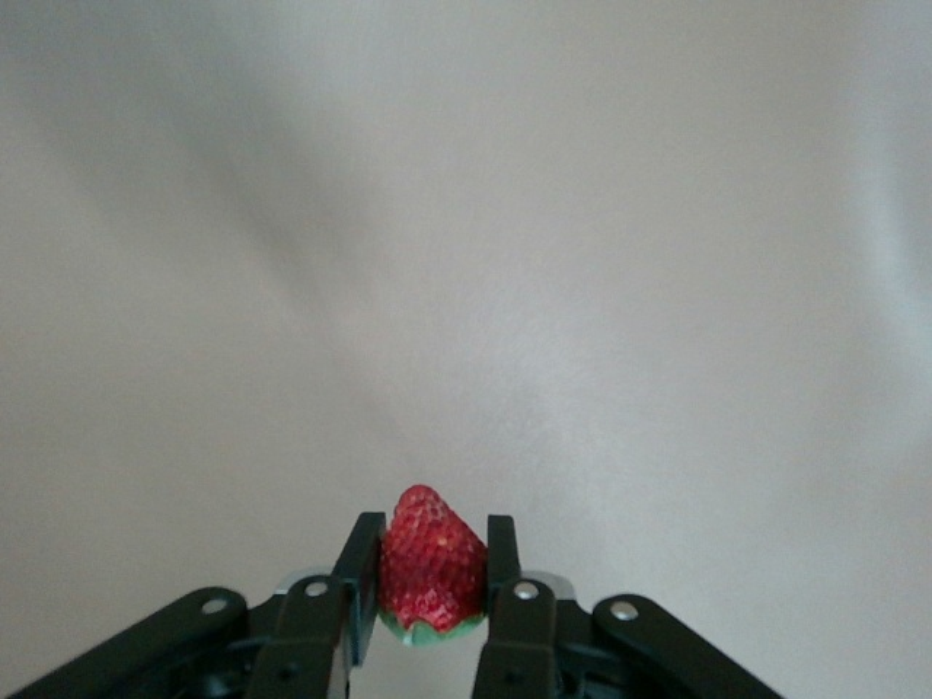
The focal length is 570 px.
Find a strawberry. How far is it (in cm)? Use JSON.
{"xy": [431, 564], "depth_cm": 13.6}
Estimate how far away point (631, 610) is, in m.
0.109
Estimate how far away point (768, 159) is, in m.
0.313
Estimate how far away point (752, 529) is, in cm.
39.2
